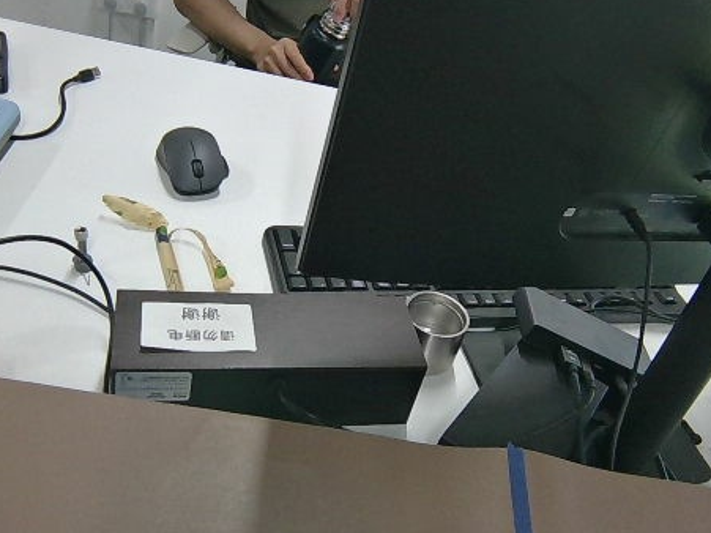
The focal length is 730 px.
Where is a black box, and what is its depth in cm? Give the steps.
Position in the image: (339, 360)
Edges: (111, 356), (423, 359)
Size in the image = √((423 − 111)² + (359 − 356)²) = 312 px
Real size ≈ 22.4 cm
Distance from the camera = focal length × real size / size in the image = 730 × 22.4 / 312 = 52.4 cm
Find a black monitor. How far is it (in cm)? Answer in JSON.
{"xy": [563, 67], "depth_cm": 41.4}
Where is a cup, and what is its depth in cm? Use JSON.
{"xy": [440, 319], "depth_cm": 64.6}
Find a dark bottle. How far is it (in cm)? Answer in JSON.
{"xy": [325, 35], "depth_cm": 117.5}
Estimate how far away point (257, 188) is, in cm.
80.2
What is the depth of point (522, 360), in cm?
61.5
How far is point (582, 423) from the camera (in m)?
0.574
